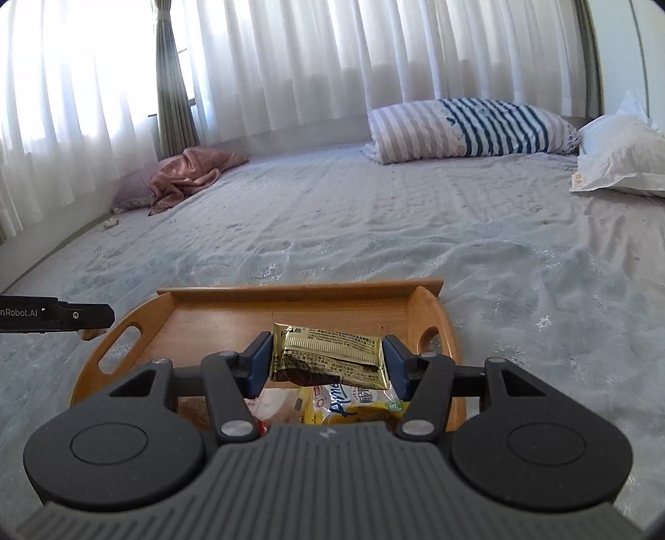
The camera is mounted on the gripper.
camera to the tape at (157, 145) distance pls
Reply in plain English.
I don't see the tape anywhere in the frame.
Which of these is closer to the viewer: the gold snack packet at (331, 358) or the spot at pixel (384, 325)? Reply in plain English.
Closer: the gold snack packet at (331, 358)
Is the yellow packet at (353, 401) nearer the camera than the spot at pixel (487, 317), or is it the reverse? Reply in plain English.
Pretty sure it's the yellow packet at (353, 401).
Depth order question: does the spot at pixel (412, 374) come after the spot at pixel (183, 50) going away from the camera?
no
